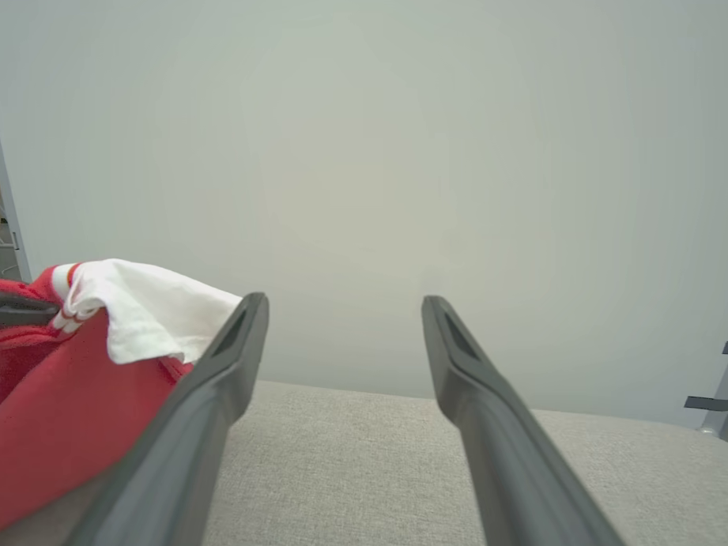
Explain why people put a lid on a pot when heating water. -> A lid traps heat and steam, so the water boils sooner and uses less energy.
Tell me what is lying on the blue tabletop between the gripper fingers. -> The surface between the fingers is grey-beige rather than blue, and nothing is lying on it there.
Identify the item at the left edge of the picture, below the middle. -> It is a piece of red fabric with a white section and red-and-white striped trim.
For this image, determine the depth of the point seen at (32, 422). I need it in millimetres. -> 186 millimetres.
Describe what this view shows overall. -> Two grey gripper fingers reach over a surface covered in grey-beige fabric, with a plain pale wall or panel behind it. On the left is a bundle of red fabric with a white part and striped edging, and a dark object touches it at the edge of the picture. The middle of the surface is empty.
Okay, how far behind the spot at pixel (29, 327) does the spot at pixel (115, 190) sit, in millimetres? -> 434 millimetres.
